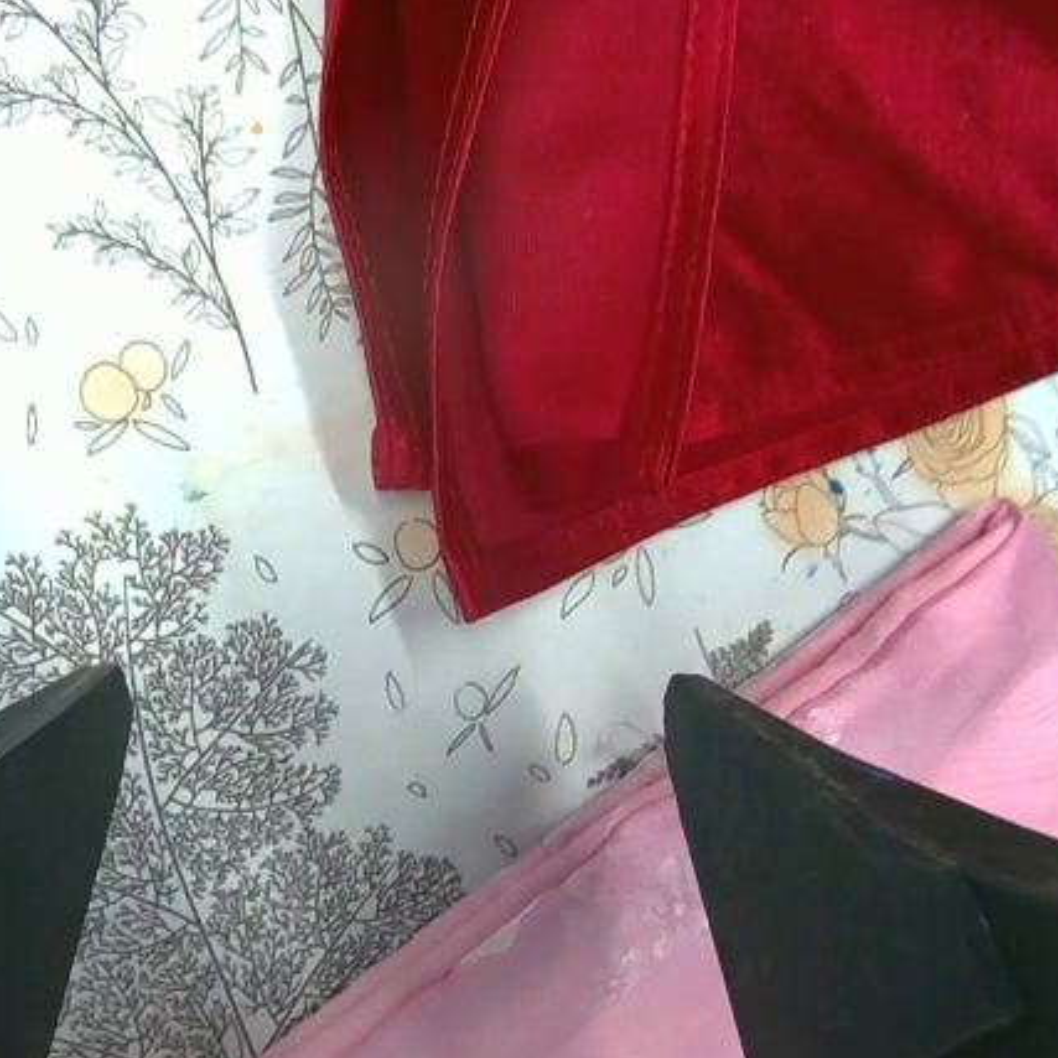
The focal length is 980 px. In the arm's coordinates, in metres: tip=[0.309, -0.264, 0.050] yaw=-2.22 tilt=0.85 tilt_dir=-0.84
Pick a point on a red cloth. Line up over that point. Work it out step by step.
Red cloth: pixel (885, 258)
Spot straight below the gripper: (359, 667)
Error right in the picture ≈ 0.106 m
Error up in the picture ≈ 0.080 m
Picture right, in the arm's axes = (cos(yaw), sin(yaw)) = (cos(-2.22), sin(-2.22)) = (-0.605, -0.797)
Picture up, in the arm's axes = (-sin(yaw), cos(yaw)) = (0.797, -0.605)
Move = error right · picture right + error up · picture up = 0.106 · (-0.605, -0.797) + 0.080 · (0.797, -0.605) = (0.000, -0.133) m
Goal = tip + move = (0.309, -0.264) + (0.000, -0.133) = (0.309, -0.397) m
Distance to move = √(0.000² + (-0.133)²) = 0.133 m
Lined up to begin with (within 0.02 m)? 0.133 ≥ 0.02, so no
